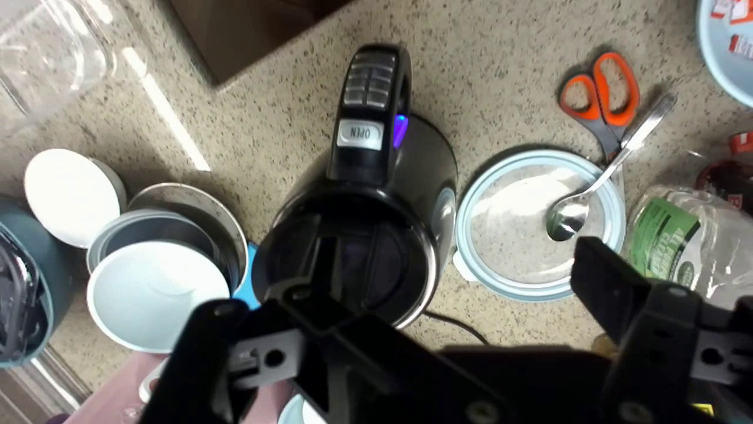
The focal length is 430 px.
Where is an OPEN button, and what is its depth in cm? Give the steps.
Position in the image: (360, 135)
Opposite edges: (337, 132), (382, 136)
Apparent size = sqrt((382 - 337)**2 + (136 - 132)**2) = 45 px
True size ~ 3.0 cm
Depth = focal length * true size / apparent size = 430 * 3.0 / 45 = 28.7 cm
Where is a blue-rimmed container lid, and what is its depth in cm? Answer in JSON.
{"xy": [500, 235], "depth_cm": 52.5}
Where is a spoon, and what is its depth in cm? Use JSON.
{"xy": [569, 214], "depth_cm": 48.7}
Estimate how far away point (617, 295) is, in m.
0.132
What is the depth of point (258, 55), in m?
0.501
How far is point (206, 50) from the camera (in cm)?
50.5
